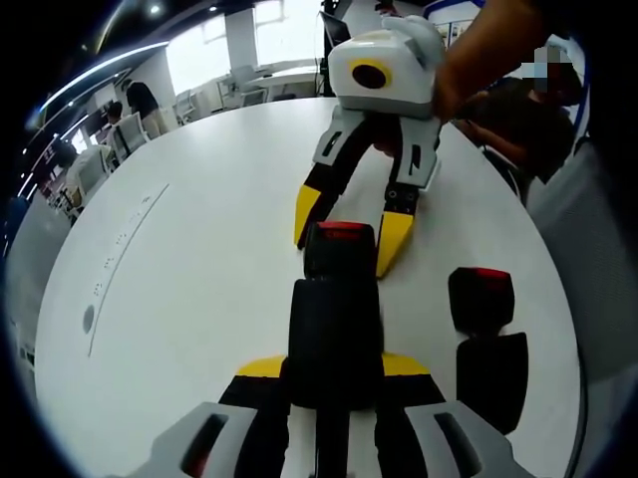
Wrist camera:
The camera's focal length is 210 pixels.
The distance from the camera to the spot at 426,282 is 15 centimeters.
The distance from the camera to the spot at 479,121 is 61 centimeters.
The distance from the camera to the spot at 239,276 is 16 centimeters.
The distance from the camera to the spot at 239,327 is 14 centimeters.
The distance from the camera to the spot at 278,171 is 25 centimeters.
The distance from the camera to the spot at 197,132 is 42 centimeters.
